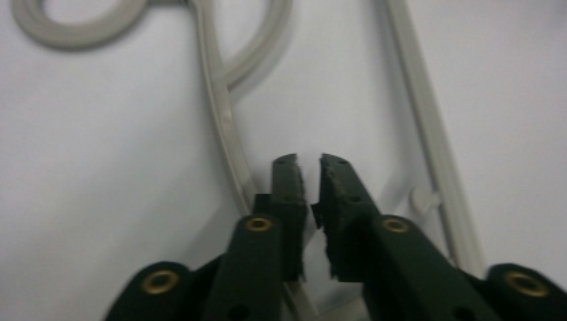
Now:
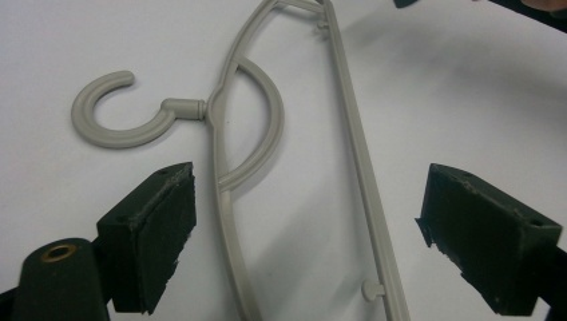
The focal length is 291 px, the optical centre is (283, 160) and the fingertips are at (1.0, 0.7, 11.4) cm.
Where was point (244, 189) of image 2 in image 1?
[248, 86]
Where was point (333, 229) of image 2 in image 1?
[368, 128]
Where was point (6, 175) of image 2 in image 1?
out of view
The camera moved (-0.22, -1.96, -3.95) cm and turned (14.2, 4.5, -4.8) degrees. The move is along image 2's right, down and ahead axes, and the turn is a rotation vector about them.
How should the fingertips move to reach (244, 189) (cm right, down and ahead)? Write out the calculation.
In image 1: (248, 86)
Lens distortion: small
With the camera's turn undone = (248, 86) rotated by (-14.2, -4.5, 4.8) degrees = (229, 156)
Disparity in y = 156 − 189 = -33 px
Pixels from centre = 156 − 160 = -4 px
Depth = (focal length × move down − pixels from centre × move ahead) ÷ disparity = (291 × (-1.96) − (-4) × (-3.95)) ÷ (-33) = (-570.36 − 15.8) ÷ (-33) = -586.16 ÷ (-33) = 17.8 cm
Right of the camera = (x − centre x) × depth ÷ focal length = (244 − 283) × 17.8 ÷ 291 = -2.4 cm
Down from the camera = (y − centre y) × depth ÷ focal length = (189 − 160) × 17.8 ÷ 291 = 1.8 cm
Offset = (right, down, depth) − fingertips = (-2.4, 1.8, 17.8) − (1.0, 0.7, 11.4) = (-3.4, 1.1, 6.4) cm
Between the fingers? no
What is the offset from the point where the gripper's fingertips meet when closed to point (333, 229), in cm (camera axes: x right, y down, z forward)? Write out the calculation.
In image 1: (368, 128)
Lens distortion: small
With the camera's turn undone = (368, 128) rotated by (-14.2, -4.5, 4.8) degrees = (343, 207)
Disparity in y = 207 − 229 = -22 px
Pixels from centre = 207 − 160 = 47 px
Depth = (focal length × move down − pixels from centre × move ahead) ÷ disparity = (291 × (-1.96) − 47 × (-3.95)) ÷ (-22) = (-570.36 − (-185.65)) ÷ (-22) = -384.71 ÷ (-22) = 17.5 cm
Right of the camera = (x − centre x) × depth ÷ focal length = (333 − 283) × 17.5 ÷ 291 = 3.0 cm
Down from the camera = (y − centre y) × depth ÷ focal length = (229 − 160) × 17.5 ÷ 291 = 4.1 cm
Offset = (right, down, depth) − fingertips = (3.0, 4.1, 17.5) − (1.0, 0.7, 11.4) = (2.0, 3.4, 6.1) cm
Between the fingers? no
